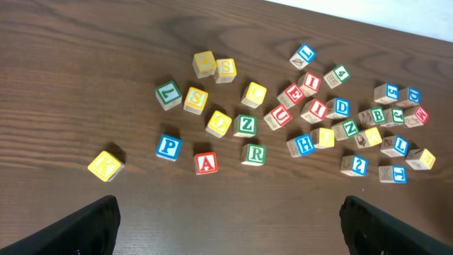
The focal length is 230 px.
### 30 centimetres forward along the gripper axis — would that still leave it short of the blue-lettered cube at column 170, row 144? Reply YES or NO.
NO

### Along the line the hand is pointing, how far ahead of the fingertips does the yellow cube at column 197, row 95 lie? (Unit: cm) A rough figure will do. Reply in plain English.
The yellow cube at column 197, row 95 lies ahead of the gripper tips, along the gripper axis, by 27 centimetres.

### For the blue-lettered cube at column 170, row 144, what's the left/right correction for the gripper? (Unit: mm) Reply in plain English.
Seen from the wrist camera, the blue-lettered cube at column 170, row 144 is offset from the fingertips by 81 millimetres left.

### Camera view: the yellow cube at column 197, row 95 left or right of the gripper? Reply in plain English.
Relative to the gripper, the yellow cube at column 197, row 95 is on the left.

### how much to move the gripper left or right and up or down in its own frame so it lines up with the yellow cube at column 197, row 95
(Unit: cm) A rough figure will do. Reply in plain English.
To line the gripper up with the yellow cube at column 197, row 95 in its own frame, it should move 5 centimetres left and 4 centimetres down.

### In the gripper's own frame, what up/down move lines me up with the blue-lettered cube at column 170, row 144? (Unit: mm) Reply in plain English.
The gripper's vertical error to the blue-lettered cube at column 170, row 144, expressed in its own frame, is 93 millimetres down.

